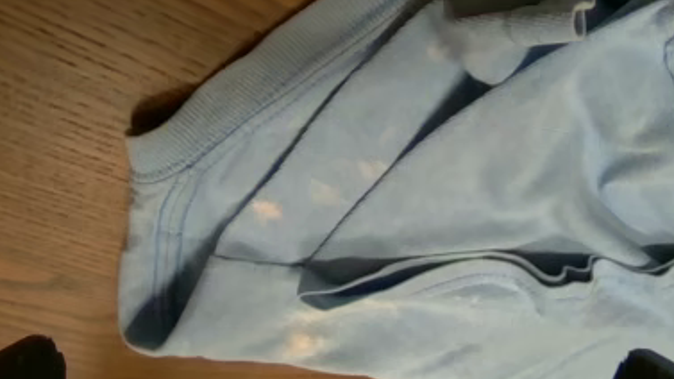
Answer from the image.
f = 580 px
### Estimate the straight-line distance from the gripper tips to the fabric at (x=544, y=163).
About 14.3 cm from the fabric at (x=544, y=163).

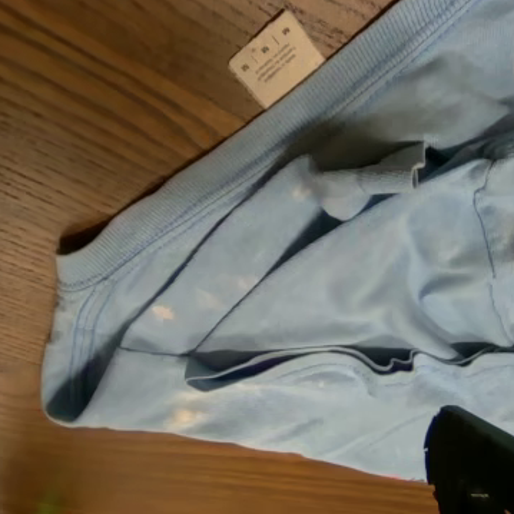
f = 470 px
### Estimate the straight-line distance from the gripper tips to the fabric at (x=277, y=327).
About 13.6 cm from the fabric at (x=277, y=327).

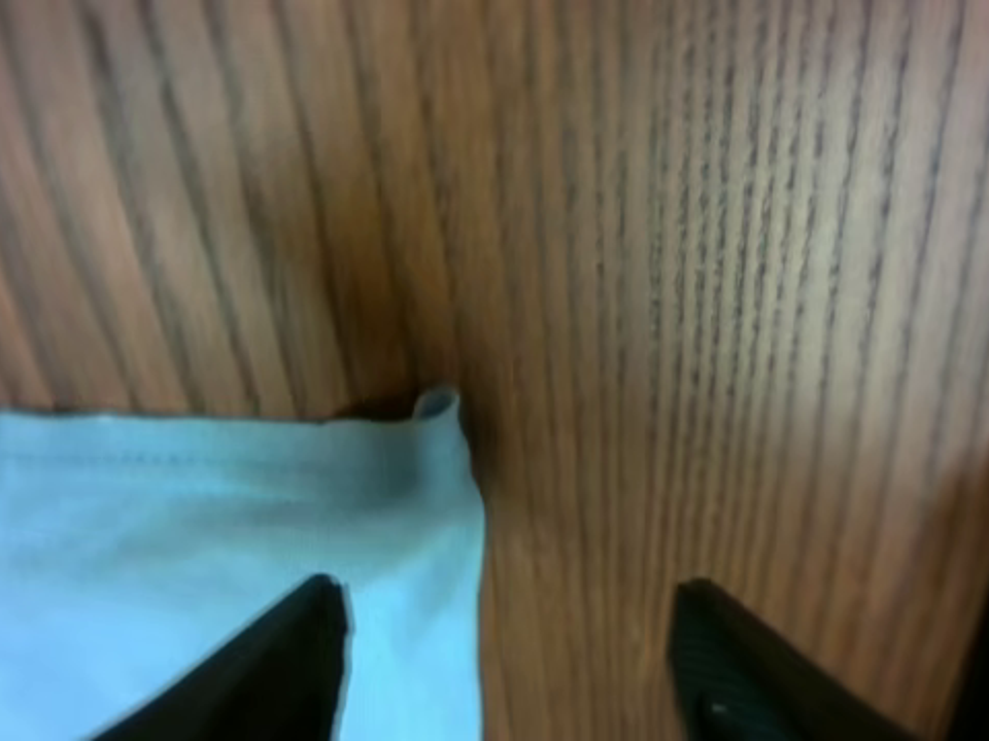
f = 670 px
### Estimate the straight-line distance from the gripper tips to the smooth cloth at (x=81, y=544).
About 9.6 cm from the smooth cloth at (x=81, y=544).

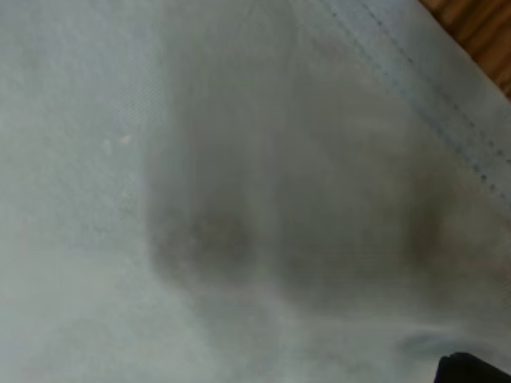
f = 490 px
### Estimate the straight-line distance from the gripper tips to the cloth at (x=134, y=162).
About 7.7 cm from the cloth at (x=134, y=162).

